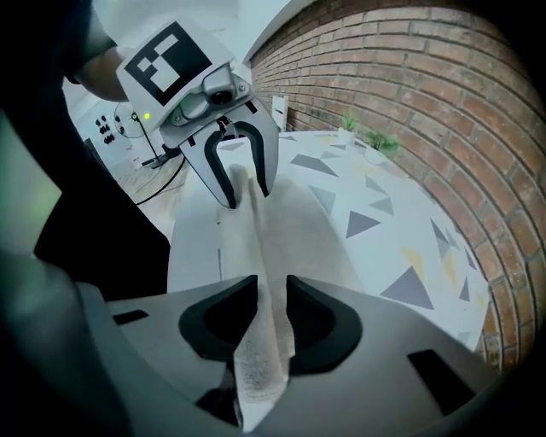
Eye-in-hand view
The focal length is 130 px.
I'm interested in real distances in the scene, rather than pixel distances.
[INFO] line length point (265, 153) to point (308, 230): 11.5 centimetres
[INFO] point (278, 102) camera depth: 82.8 centimetres
[INFO] point (249, 134) z distance from camera: 13.1 centimetres
[INFO] distance camera to point (228, 101): 9.0 centimetres
